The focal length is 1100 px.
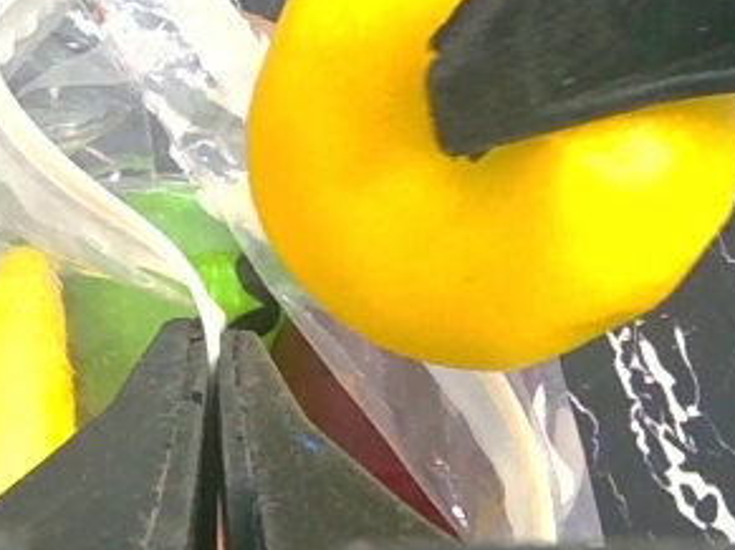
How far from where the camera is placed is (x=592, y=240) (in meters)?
0.149

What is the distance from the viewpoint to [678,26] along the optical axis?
0.132 m

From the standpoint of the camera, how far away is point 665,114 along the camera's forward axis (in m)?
0.145

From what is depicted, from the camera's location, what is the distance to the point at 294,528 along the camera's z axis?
80mm

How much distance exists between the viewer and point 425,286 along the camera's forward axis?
15.6cm

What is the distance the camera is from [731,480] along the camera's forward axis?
0.497 metres

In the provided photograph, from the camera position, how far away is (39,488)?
8.7cm

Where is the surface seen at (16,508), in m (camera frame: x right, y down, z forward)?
(-0.027, 0.018, 0.082)

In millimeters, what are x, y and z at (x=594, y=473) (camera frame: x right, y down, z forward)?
(89, 78, 453)

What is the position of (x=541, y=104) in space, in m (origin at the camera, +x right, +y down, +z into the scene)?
(0.020, -0.020, 0.133)

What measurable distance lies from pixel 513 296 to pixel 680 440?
0.359 metres

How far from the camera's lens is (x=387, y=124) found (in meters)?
0.150

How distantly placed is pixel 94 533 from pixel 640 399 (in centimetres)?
42.8

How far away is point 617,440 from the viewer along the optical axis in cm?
46.7

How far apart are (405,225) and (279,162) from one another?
0.022 m
